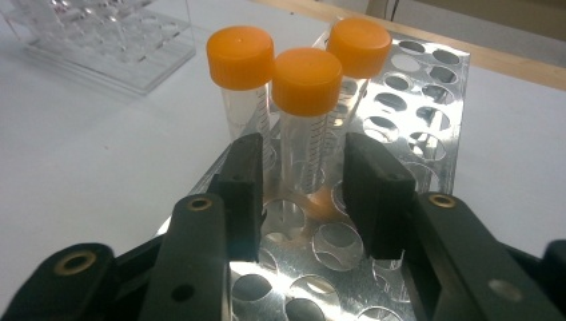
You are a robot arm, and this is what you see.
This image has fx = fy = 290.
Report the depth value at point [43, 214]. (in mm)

Somewhere near 185 mm.

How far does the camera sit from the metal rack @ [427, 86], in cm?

17.6 cm from the camera.

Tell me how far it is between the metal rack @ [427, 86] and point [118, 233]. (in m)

0.213 m

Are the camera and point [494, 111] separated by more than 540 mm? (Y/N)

N

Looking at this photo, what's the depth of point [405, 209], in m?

Point [405, 209] sits about 0.076 m away.

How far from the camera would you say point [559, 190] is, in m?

Estimated at 0.228 m.

